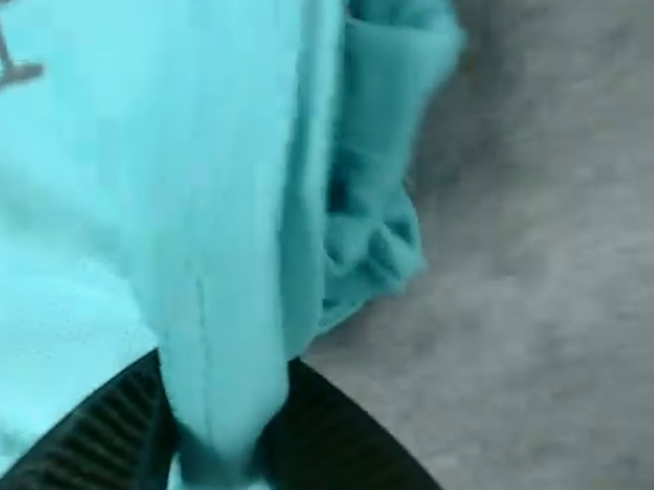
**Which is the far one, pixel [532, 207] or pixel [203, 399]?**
Pixel [532, 207].

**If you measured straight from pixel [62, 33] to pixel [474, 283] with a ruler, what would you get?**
About 9.9 centimetres.

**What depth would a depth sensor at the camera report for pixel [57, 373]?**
About 14.6 centimetres.

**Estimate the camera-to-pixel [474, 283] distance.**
About 14.4 centimetres.

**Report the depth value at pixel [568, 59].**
About 12.9 centimetres.

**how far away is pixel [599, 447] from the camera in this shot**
About 15.4 centimetres.

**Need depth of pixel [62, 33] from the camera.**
About 12.0 centimetres.

